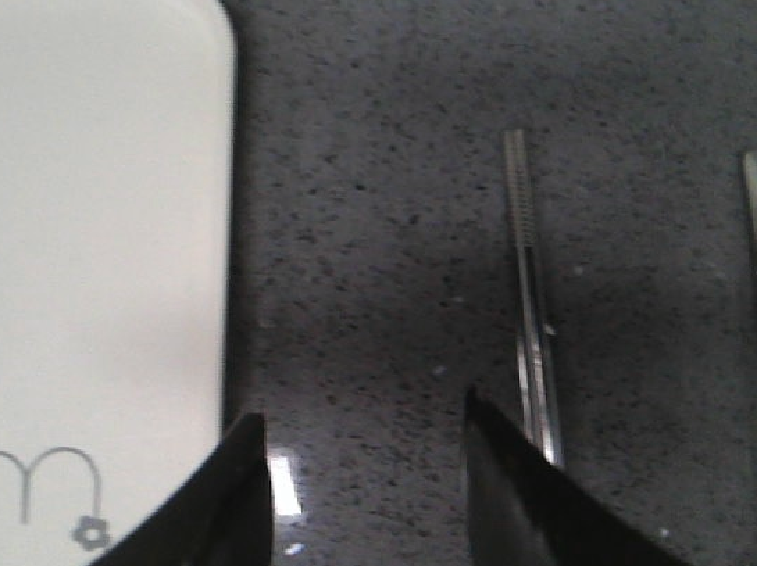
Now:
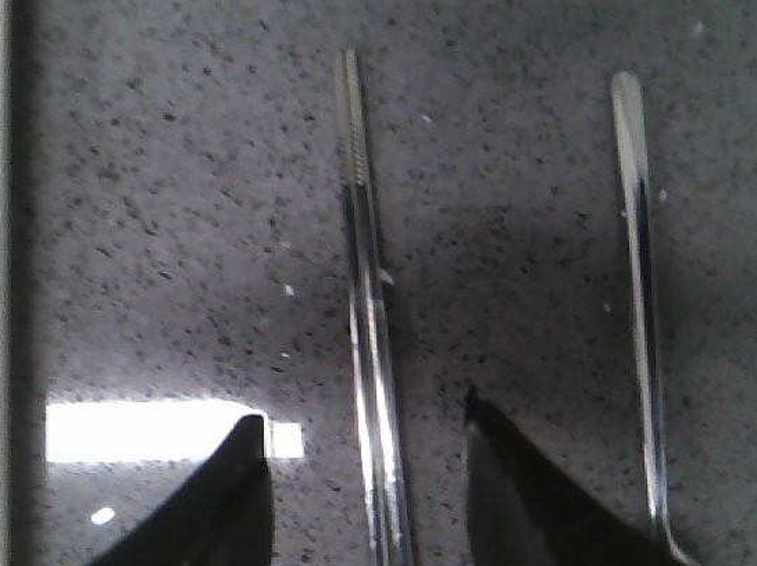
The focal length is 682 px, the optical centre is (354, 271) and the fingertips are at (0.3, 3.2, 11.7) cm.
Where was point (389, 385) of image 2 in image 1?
[556, 428]
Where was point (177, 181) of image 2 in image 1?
[365, 242]
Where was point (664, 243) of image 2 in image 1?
out of view
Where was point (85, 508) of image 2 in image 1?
[279, 541]
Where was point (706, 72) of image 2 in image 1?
out of view
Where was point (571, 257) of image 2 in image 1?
[712, 312]
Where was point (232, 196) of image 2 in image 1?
[413, 256]
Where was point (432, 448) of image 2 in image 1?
[591, 486]
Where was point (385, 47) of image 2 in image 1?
[546, 127]
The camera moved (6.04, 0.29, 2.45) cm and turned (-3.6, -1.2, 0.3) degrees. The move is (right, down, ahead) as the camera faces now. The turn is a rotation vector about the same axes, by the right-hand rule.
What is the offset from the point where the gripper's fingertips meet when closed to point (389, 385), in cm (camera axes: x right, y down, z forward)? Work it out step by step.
In image 1: (556, 428)
Lens distortion: small
With the camera's turn undone = (556, 428) rotated by (3.6, 1.2, -0.3) degrees = (570, 383)
Disparity in x = 570 − 389 = 181 px
Pixels from centre = 570 − 354 = 216 px
Depth = (focal length × move right − pixels from centre × move ahead) ÷ disparity = (682 × 6.04 − 216 × 2.45) ÷ 181 = (4119.28 − 529.2) ÷ 181 = 3590.08 ÷ 181 = 19.8 cm
Right of the camera = (x − centre x) × depth ÷ focal length = (389 − 354) × 19.8 ÷ 682 = 1.0 cm
Down from the camera = (y − centre y) × depth ÷ focal length = (385 − 271) × 19.8 ÷ 682 = 3.3 cm
Offset = (right, down, depth) − fingertips = (1.0, 3.3, 19.8) − (0.3, 3.2, 11.7) = (0.7, 0.1, 8.1) cm
Would closing now pinch that exact spot? no
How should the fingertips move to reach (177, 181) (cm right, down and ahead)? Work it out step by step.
In image 1: (365, 242)
Lens distortion: small
With the camera's turn undone = (365, 242) rotated by (3.6, 1.2, -0.3) degrees = (379, 199)
Disparity in x = 379 − 177 = 202 px
Pixels from centre = 379 − 354 = 25 px
Depth = (focal length × move right − pixels from centre × move ahead) ÷ disparity = (682 × 6.04 − 25 × 2.45) ÷ 202 = (4119.28 − 61.25) ÷ 202 = 4058.03 ÷ 202 = 20.1 cm
Right of the camera = (x − centre x) × depth ÷ focal length = (177 − 354) × 20.1 ÷ 682 = -5.2 cm
Down from the camera = (y − centre y) × depth ÷ focal length = (181 − 271) × 20.1 ÷ 682 = -2.7 cm
Offset = (right, down, depth) − fingertips = (-5.2, -2.7, 20.1) − (0.3, 3.2, 11.7) = (-5.5, -5.9, 8.4) cm
Would closing now pinch that exact spot? no
